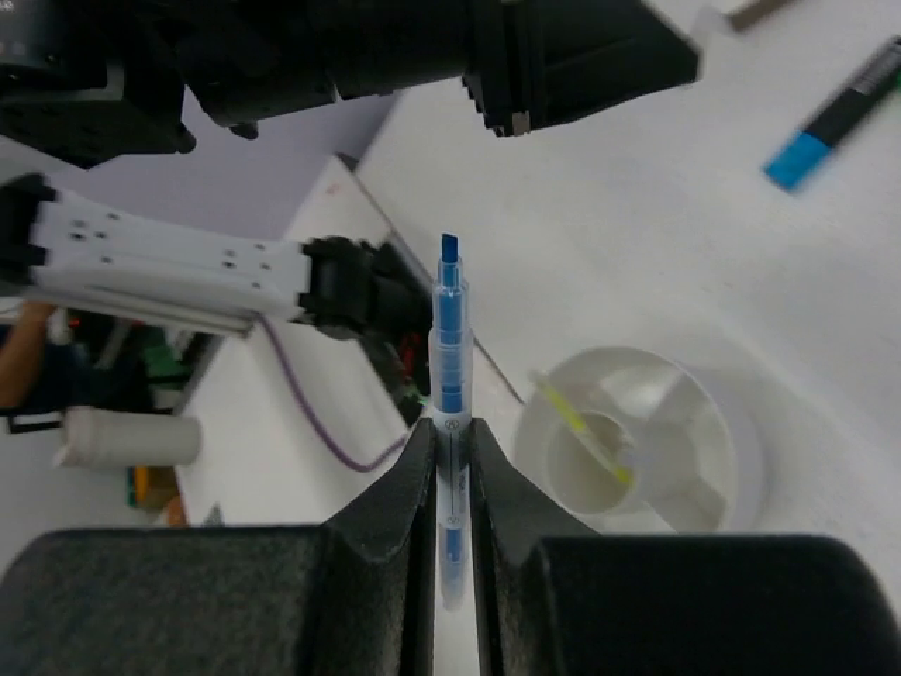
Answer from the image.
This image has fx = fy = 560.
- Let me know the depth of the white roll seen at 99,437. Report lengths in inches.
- roughly 31.2 in
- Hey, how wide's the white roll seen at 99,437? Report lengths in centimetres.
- roughly 8.1 cm
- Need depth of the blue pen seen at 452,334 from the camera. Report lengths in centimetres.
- roughly 12.4 cm
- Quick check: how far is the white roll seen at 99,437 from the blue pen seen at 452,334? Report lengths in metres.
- roughly 0.858 m
